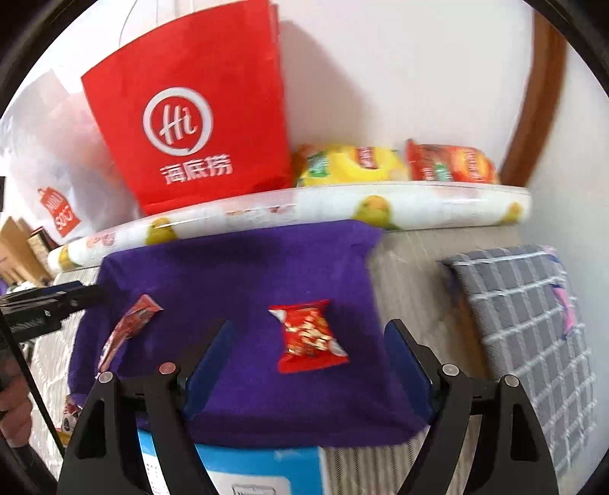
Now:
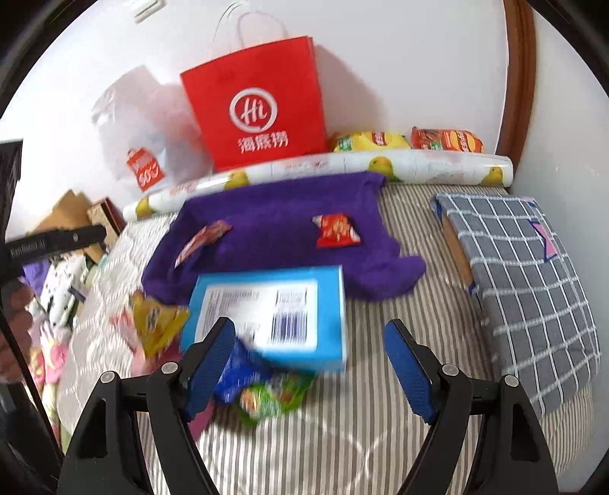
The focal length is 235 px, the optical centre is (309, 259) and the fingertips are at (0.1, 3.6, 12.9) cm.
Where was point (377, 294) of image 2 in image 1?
[369, 442]
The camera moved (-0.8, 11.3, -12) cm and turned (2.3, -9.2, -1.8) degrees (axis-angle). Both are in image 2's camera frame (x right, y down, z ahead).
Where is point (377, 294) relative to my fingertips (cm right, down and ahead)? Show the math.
In image 1: (369, 442)
Lens distortion: too large to triangulate
Estimated depth ≈ 24.4 cm
Right of the camera ≈ 7.3 cm
Down from the camera ≈ 3.7 cm
Offset = (right, down, depth) - fingertips = (7.3, 3.7, 24.4) - (0.1, 3.6, 12.9) = (7.2, 0.1, 11.5) cm
Would the fingertips close on that exact spot? no
